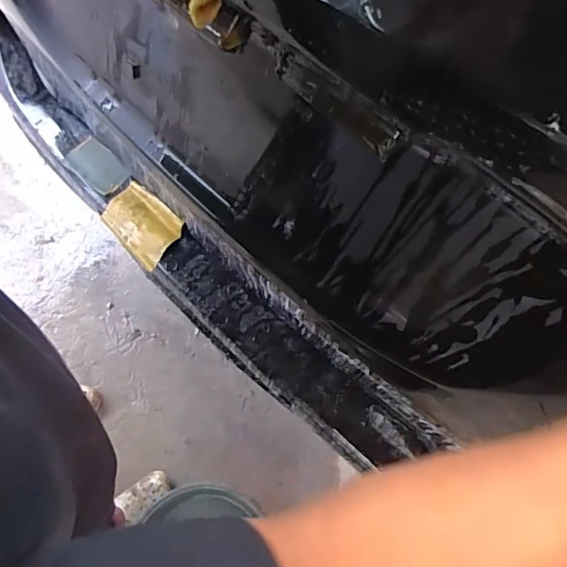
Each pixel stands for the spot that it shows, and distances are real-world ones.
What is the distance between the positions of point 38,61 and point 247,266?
1.886 ft

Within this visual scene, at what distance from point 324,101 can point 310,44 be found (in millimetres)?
37

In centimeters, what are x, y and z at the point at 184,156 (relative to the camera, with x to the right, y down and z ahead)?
(-11.3, -14.4, 52.2)

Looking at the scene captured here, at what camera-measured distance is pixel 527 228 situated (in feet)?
1.023

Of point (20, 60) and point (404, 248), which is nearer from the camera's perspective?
point (404, 248)

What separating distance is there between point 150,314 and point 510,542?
1.302m

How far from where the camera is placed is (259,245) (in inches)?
20.09

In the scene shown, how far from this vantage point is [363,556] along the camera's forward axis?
0.731 ft

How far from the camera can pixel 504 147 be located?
254 mm

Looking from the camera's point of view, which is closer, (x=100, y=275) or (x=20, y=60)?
(x=20, y=60)

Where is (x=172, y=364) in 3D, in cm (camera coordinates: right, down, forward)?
(-32.6, 23.7, 135.7)

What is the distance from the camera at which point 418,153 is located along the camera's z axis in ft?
1.087

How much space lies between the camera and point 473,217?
33.0 cm

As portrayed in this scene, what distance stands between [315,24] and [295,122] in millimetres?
120

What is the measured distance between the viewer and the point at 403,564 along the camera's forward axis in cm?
21.5

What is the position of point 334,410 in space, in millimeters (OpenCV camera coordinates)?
(73, 182, 674)

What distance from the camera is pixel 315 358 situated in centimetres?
69.9

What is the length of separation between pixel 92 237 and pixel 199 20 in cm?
130.1

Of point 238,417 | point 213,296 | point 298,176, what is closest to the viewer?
point 298,176

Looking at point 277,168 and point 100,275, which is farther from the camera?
point 100,275

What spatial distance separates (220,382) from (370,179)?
1067 mm

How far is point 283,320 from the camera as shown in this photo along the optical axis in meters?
0.715

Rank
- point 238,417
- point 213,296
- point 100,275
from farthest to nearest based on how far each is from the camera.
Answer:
point 100,275 > point 238,417 > point 213,296
